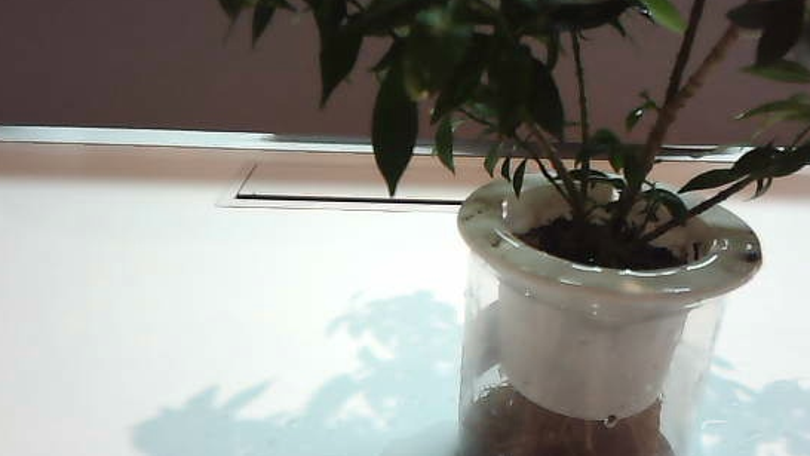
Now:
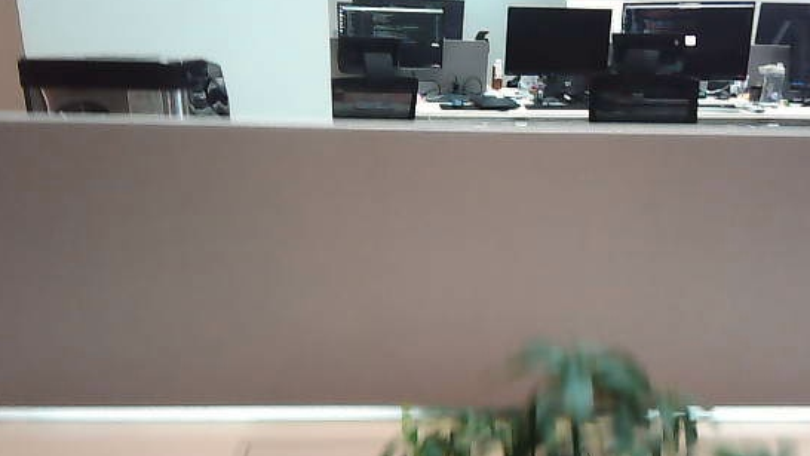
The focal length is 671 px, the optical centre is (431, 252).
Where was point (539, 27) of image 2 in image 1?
out of view
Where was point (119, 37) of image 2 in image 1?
out of view
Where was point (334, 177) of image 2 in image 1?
out of view
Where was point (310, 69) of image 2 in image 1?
out of view
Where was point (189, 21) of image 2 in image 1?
out of view
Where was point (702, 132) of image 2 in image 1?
out of view
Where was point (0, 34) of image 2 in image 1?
out of view
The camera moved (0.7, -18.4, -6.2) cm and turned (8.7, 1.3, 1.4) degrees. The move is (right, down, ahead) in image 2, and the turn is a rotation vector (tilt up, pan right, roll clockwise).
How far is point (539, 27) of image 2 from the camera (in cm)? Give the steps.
In image 1: out of view, so can't triangulate
Depth by eye ≈ 407.9 cm
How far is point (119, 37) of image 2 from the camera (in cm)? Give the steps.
In image 1: out of view, so can't triangulate
Depth by eye ≈ 201.2 cm
